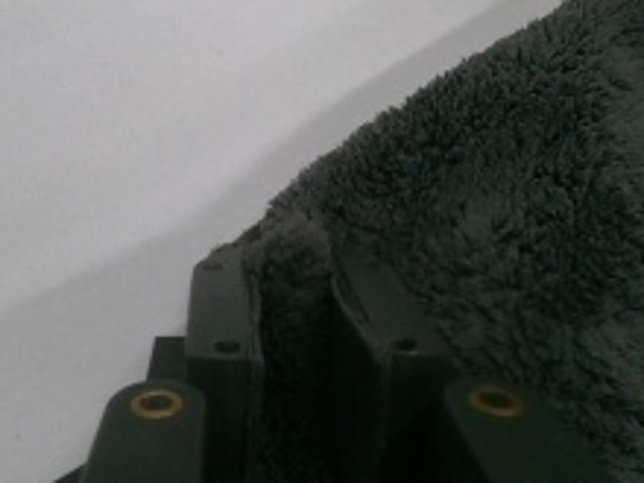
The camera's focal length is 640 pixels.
Operator: Let me know the depth of the towel @ column 548, row 212. Answer in cm.
Robot: about 10.9 cm
Operator: How far does the point at column 466, row 232 lie from the point of view of this shot in cm?
Robot: about 10.4 cm
Operator: Is the point at column 414, row 320 nearer to the camera than the point at column 633, row 162, or the other way round?
Robot: the point at column 414, row 320
